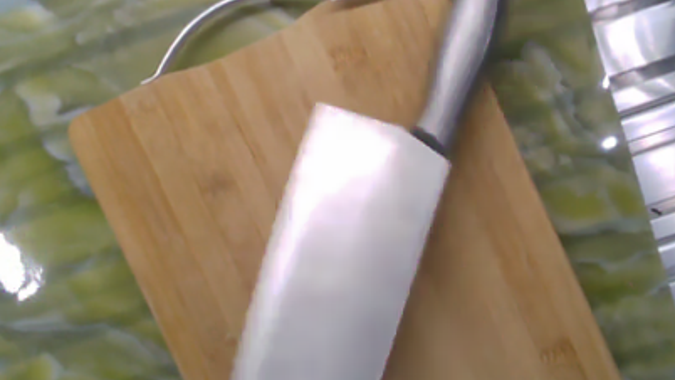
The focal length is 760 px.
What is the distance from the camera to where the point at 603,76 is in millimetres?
442

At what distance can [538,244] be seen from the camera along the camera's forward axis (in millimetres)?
436

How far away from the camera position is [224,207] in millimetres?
448

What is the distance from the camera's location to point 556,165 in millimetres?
448

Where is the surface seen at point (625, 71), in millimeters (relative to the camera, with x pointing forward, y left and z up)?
(442, -171, 70)

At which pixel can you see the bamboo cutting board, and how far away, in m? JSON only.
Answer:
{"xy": [175, 174], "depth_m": 0.448}

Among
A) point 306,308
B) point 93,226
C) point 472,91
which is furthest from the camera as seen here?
point 93,226

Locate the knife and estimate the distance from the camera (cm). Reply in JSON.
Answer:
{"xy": [350, 241], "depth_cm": 36.4}

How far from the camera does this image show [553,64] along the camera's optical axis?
444 millimetres

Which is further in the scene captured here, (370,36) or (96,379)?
(96,379)

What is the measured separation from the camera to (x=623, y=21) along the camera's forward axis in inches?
17.32

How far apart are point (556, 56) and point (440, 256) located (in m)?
0.137

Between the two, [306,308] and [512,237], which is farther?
[512,237]

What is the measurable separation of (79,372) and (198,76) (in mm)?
199

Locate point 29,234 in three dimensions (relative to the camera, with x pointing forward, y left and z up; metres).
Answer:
(0.478, 0.188, -0.027)

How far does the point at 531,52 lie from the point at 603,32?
0.144ft

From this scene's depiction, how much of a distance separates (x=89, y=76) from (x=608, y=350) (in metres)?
0.349

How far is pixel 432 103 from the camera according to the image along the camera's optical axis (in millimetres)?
392

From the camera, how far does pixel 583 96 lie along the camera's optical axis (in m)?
0.444
